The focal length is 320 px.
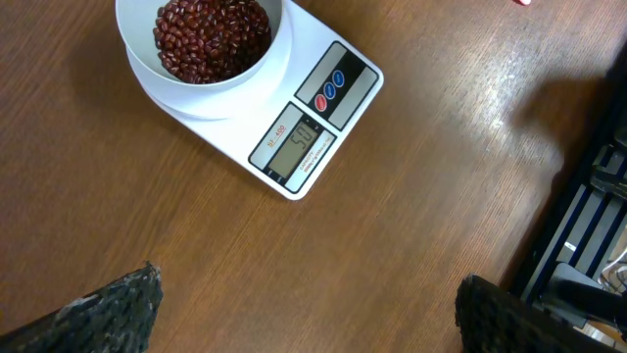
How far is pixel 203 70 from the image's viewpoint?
263 millimetres

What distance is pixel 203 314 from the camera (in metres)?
0.302

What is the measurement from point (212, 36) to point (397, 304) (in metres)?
0.300

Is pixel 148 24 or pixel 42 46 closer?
pixel 148 24

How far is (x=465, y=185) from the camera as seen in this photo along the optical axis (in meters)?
0.326

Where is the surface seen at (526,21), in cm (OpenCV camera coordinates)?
(23.0, -16.9, 34.1)

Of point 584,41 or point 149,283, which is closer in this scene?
point 149,283

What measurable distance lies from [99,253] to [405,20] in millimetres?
383

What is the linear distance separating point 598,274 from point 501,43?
0.253 metres

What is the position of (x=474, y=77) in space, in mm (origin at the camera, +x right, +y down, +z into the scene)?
(169, -104, 333)

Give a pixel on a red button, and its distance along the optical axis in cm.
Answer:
[322, 101], 30.1 cm

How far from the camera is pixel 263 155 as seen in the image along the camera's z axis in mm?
292

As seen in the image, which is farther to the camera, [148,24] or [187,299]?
[187,299]

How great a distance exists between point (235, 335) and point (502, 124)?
13.56 inches

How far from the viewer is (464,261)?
1.057 ft

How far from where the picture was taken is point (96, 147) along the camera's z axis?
304 millimetres

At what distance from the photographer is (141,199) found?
0.304m

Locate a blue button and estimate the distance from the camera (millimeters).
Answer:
(338, 78), 303 millimeters

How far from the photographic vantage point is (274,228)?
0.311 metres
